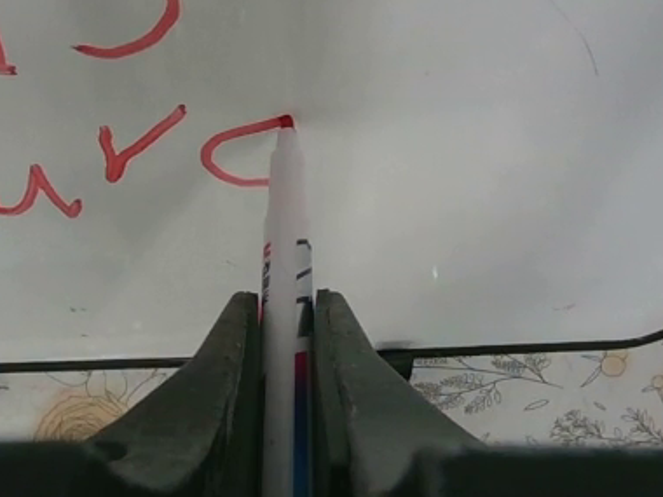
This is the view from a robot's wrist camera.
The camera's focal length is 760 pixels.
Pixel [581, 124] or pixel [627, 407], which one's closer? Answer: Checking pixel [627, 407] against pixel [581, 124], the one with less depth is pixel [581, 124].
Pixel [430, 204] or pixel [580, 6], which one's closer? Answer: Checking pixel [580, 6] against pixel [430, 204], the one with less depth is pixel [580, 6].
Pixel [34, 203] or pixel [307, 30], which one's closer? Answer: Checking pixel [307, 30] against pixel [34, 203], the one with less depth is pixel [307, 30].
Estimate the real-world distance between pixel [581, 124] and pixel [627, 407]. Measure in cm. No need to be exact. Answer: The actual distance between pixel [581, 124] and pixel [627, 407] is close to 18 cm.
